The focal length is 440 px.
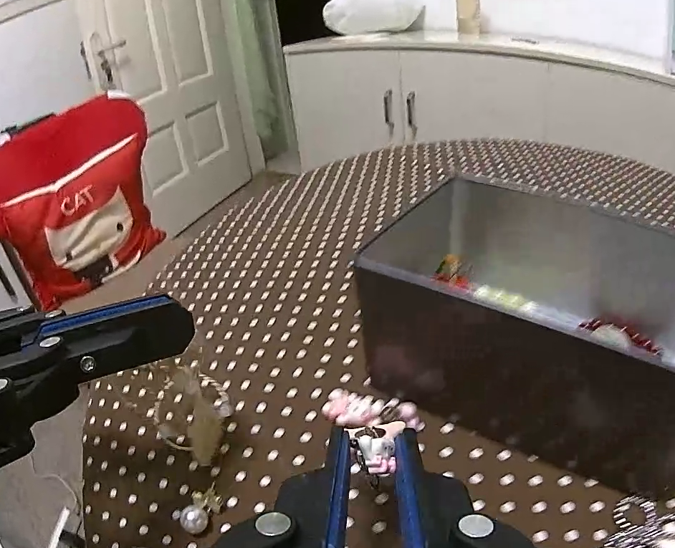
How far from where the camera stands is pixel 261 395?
7.75 inches

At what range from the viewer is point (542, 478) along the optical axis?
142 millimetres

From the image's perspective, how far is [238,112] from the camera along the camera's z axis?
7.222 ft

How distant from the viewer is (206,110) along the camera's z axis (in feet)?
6.551

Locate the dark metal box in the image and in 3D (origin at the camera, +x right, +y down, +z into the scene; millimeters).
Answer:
(551, 366), at (66, 28, 124)

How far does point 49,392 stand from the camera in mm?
94

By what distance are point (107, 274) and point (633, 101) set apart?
3.833 ft

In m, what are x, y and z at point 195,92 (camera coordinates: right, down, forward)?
(-0.674, -0.872, 1.909)

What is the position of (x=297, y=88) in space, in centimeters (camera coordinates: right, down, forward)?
(-12.5, -56.1, 124.9)

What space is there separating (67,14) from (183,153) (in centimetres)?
87.9

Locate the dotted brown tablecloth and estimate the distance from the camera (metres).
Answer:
(243, 323), 0.243 metres

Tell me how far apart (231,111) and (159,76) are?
52.8 centimetres

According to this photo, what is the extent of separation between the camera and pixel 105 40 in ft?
4.516

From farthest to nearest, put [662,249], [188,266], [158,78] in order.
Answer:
1. [158,78]
2. [188,266]
3. [662,249]

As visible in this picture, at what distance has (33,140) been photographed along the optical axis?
75.0 centimetres

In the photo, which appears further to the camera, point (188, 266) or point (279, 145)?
point (279, 145)

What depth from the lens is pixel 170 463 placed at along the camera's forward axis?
173 millimetres

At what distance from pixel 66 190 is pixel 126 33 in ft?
3.498

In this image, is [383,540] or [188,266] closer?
[383,540]
